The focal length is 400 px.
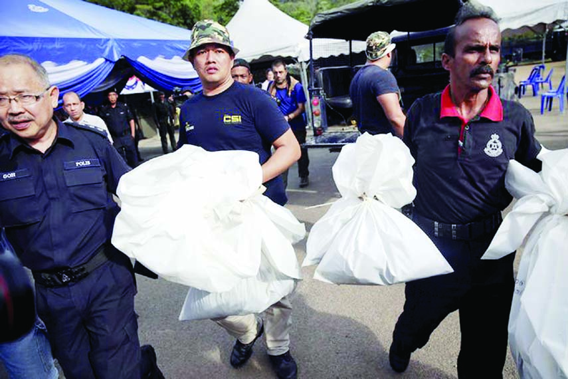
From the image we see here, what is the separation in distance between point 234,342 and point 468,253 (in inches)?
69.2

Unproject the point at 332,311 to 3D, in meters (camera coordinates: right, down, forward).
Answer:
(0.37, 0.94, 3.04)

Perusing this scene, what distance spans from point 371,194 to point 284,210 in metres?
0.43

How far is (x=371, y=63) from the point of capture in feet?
12.0

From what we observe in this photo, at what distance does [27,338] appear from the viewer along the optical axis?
1751mm

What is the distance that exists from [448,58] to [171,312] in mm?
2786

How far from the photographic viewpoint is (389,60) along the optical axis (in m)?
3.71

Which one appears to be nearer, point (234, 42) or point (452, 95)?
point (452, 95)

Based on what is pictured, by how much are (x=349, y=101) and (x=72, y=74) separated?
186 inches

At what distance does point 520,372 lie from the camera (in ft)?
4.94

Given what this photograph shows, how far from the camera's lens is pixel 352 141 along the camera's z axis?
5.76 meters

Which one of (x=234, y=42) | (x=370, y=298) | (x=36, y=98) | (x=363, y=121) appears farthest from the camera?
(x=234, y=42)

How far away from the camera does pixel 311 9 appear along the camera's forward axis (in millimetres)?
41312

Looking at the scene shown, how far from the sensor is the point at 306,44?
38.8ft

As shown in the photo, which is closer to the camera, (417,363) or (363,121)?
(417,363)

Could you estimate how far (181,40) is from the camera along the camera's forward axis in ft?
34.1

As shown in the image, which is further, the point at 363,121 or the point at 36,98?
the point at 363,121

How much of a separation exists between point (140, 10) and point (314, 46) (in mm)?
13822

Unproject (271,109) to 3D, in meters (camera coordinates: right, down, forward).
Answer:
(-0.07, -0.44, 2.18)

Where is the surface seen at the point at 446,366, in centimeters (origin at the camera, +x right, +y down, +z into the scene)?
(96, 104, 234)

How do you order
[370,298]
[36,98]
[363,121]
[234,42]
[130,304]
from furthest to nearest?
[234,42]
[363,121]
[370,298]
[130,304]
[36,98]

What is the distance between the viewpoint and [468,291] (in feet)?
5.89

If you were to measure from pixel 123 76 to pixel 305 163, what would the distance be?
449 centimetres
